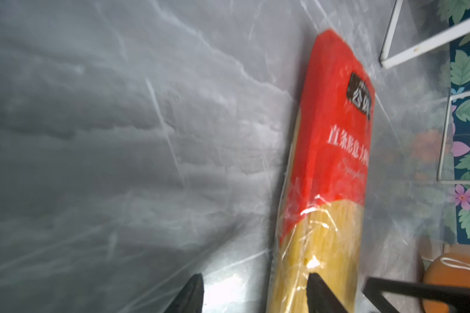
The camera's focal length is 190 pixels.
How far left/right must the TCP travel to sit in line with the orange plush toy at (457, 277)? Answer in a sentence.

The lateral move that lines the hand up with the orange plush toy at (457, 277) is 27.4 centimeters right.

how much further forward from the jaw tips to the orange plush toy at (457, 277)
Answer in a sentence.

The approach-axis offset between the TCP and the orange plush toy at (457, 277) is 11.0 centimeters.

